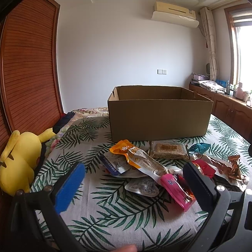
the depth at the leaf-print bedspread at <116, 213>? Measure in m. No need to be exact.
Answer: roughly 0.16 m
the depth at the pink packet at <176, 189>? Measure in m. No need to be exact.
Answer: roughly 0.16 m
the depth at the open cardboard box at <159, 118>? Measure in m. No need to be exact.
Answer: roughly 0.30 m
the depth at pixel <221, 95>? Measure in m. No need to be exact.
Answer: roughly 1.21 m
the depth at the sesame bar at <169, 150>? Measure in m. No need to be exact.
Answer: roughly 0.27 m
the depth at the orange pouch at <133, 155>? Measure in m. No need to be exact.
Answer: roughly 0.23 m
